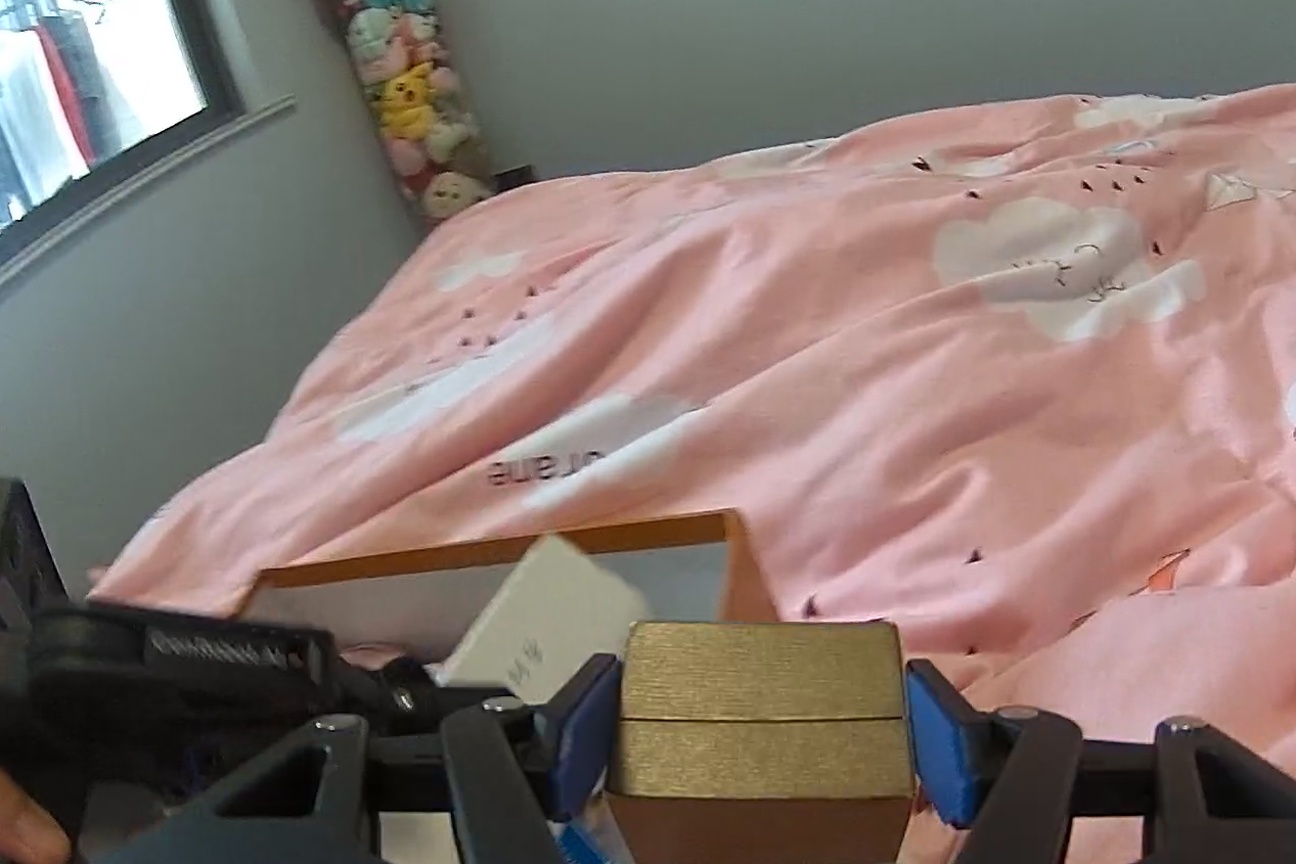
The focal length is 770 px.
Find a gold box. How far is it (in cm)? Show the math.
Pixel: (762, 742)
Endpoints: (615, 744), (909, 745)
Apparent span = sqrt((909 - 615)**2 + (745 - 744)**2) = 294 px
True span ~ 4.7 cm
Depth = focal length * true span / apparent span = 770 * 4.7 / 294 = 12.3 cm
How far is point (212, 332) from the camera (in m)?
1.33
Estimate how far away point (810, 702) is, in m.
0.12
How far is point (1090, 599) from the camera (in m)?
0.36
